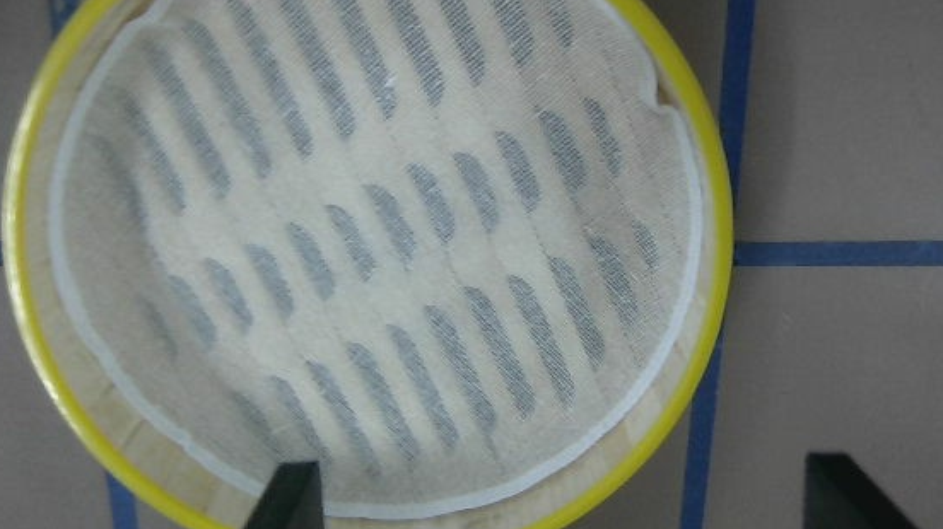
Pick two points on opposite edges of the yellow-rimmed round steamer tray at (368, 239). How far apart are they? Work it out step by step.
Actual size ≈ 22.5 cm
Edges: (4, 227), (732, 227)
Size in the image = 732 − 4 = 728 px
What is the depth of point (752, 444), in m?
0.331
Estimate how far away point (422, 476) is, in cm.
30.0
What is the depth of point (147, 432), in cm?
27.4
